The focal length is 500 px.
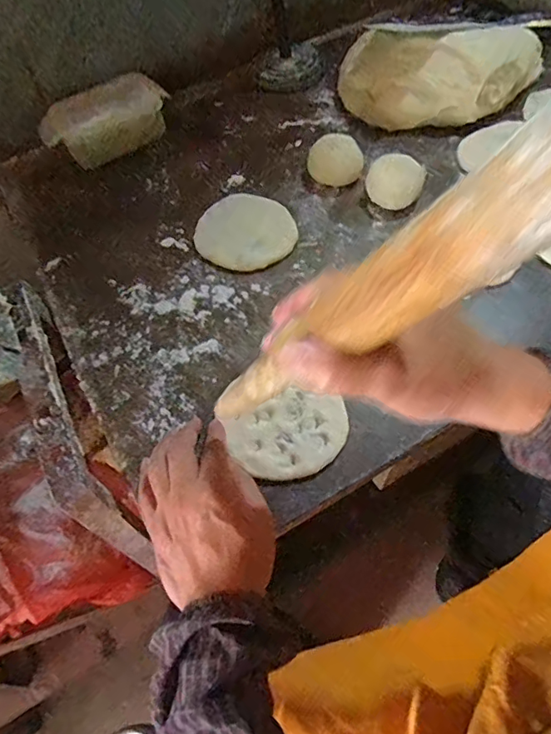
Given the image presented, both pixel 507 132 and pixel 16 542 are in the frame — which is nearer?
pixel 16 542

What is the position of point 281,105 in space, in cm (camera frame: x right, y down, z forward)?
(0.9, -35.9, 68.6)

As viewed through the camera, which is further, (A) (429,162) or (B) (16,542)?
(A) (429,162)

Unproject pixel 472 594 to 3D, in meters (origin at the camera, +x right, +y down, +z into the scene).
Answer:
(0.216, 0.250, 0.548)

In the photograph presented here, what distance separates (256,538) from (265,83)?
635mm

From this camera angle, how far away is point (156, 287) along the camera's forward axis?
532mm

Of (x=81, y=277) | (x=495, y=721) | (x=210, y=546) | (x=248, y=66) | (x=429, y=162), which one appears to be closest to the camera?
(x=210, y=546)

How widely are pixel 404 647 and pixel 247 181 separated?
0.553 meters

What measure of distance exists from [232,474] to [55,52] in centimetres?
58.4

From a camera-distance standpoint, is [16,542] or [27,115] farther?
[27,115]

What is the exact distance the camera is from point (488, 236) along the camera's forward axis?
175 millimetres

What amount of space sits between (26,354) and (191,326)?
152 millimetres

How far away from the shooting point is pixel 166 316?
1.676ft

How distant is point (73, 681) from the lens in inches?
27.15

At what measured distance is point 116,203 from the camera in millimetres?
608

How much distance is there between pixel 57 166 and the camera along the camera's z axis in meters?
0.638

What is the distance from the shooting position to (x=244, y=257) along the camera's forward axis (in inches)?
21.20

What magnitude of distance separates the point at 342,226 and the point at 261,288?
0.417 ft

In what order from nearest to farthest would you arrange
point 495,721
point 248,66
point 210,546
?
point 210,546
point 495,721
point 248,66

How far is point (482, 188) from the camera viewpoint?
0.173 m

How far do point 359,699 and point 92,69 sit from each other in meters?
0.787

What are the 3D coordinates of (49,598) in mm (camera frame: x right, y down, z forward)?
(-233, 239, 515)

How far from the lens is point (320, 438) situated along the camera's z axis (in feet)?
1.400
